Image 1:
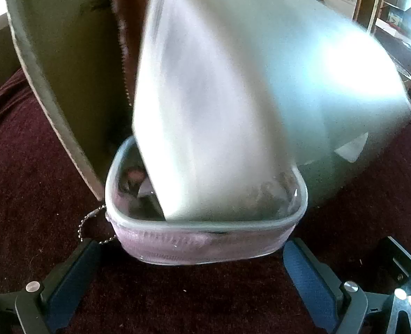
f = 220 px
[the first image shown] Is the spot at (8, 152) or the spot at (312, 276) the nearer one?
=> The spot at (312, 276)
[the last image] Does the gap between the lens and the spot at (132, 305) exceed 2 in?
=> Yes
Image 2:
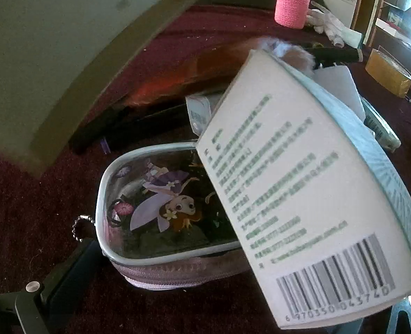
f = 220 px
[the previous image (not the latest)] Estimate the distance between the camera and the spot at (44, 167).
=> 5.5 in
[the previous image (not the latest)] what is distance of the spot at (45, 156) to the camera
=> 5.7 in
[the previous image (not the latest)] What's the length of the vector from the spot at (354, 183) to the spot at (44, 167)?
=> 10.0 in
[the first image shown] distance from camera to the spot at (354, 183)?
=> 5.7 in
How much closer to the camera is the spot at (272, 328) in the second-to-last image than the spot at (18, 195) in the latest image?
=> 1.4 in
